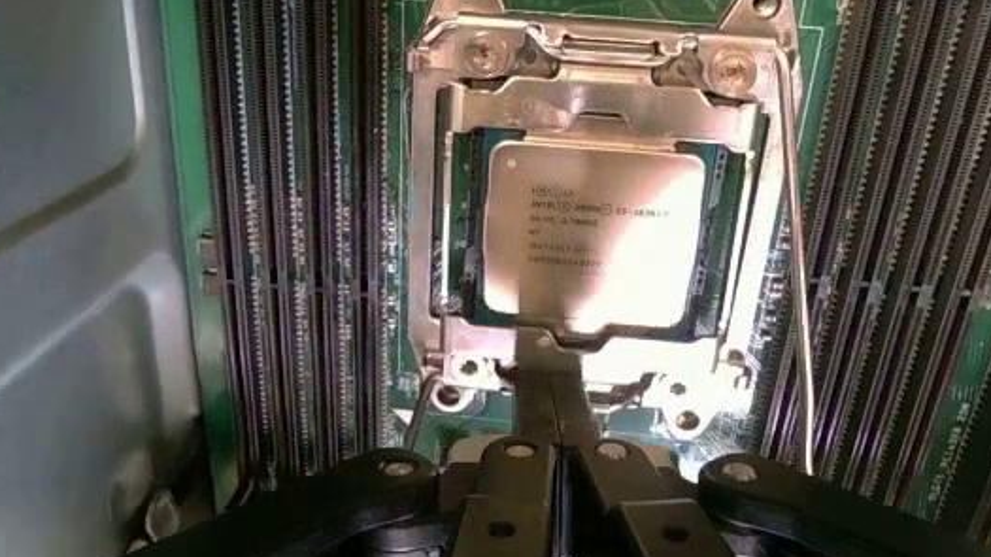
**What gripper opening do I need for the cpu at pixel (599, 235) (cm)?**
4.3 centimetres

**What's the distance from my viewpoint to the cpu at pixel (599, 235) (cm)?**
15.0 centimetres

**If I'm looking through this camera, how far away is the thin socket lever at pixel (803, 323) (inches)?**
6.2 inches

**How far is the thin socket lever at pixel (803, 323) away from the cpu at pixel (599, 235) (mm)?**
50 millimetres

